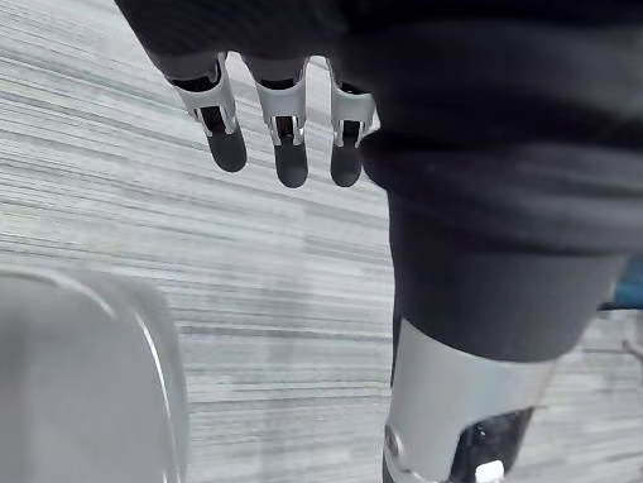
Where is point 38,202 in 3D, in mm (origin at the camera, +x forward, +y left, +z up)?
(514, 347, 48)

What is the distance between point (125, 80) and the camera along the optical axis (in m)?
0.584

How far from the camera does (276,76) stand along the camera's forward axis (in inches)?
5.53

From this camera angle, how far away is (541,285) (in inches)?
2.04

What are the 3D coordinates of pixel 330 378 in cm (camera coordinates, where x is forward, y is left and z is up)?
(64.7, -1.7, -23.0)

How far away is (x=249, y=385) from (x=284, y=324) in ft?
0.330

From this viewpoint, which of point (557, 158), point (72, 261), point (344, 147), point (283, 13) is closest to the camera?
point (557, 158)

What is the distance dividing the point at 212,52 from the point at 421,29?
0.071 meters

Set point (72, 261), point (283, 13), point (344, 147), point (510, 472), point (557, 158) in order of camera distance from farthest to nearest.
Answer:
point (510, 472), point (72, 261), point (344, 147), point (283, 13), point (557, 158)

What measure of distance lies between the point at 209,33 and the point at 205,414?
561 millimetres

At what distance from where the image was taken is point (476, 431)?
0.206 feet

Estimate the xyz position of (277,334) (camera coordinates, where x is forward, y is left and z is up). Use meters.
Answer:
(0.617, 0.068, -0.147)

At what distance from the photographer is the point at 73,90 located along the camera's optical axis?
1.814 ft

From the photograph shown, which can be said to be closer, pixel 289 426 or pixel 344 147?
pixel 344 147

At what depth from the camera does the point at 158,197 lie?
0.575 m

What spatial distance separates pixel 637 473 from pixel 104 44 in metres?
1.621

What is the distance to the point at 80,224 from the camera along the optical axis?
0.528m

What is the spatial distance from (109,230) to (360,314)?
0.410m

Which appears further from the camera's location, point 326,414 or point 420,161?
point 326,414

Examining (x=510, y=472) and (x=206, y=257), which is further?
(x=510, y=472)

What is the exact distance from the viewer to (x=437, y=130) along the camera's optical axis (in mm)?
50

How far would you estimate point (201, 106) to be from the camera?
150 mm

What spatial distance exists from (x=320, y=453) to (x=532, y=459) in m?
0.563
